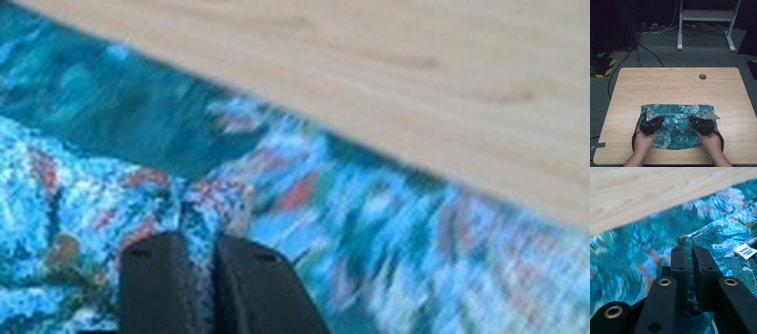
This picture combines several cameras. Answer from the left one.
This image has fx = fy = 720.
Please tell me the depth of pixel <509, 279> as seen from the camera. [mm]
About 192 millimetres.
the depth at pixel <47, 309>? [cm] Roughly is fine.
The depth is 10 centimetres.
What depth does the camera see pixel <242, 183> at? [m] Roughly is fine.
Roughly 0.21 metres.
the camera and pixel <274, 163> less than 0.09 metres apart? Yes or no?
No.
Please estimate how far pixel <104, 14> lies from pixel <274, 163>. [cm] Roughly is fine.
Estimated: 12 centimetres.
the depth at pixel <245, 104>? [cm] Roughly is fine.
22 centimetres, roughly.
